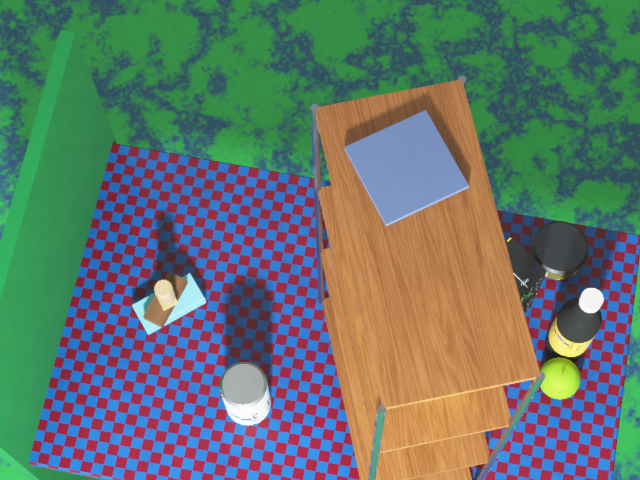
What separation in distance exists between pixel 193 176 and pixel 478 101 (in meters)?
1.208

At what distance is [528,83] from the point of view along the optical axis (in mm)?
3202

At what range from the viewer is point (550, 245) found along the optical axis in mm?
2061

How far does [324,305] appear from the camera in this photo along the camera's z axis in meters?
2.061

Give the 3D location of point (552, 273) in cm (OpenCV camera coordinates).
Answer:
(34.6, 5.0, 205.3)

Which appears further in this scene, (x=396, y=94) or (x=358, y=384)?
(x=358, y=384)

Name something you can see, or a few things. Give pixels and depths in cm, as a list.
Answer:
- tile (406, 167): 139.6 cm

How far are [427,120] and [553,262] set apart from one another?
0.699 meters

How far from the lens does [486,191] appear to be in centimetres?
139.3

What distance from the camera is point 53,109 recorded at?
1805 millimetres

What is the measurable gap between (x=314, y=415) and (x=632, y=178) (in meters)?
1.375

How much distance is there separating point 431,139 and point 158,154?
83.5 cm

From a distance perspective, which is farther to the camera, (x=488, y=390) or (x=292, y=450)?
(x=292, y=450)

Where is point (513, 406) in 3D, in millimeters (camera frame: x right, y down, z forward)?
(283, 244, 2016)

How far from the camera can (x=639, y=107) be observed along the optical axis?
3.178 metres

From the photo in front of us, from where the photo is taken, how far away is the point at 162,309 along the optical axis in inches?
79.88

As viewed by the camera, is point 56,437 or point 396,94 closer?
point 396,94

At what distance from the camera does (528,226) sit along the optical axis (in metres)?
2.109
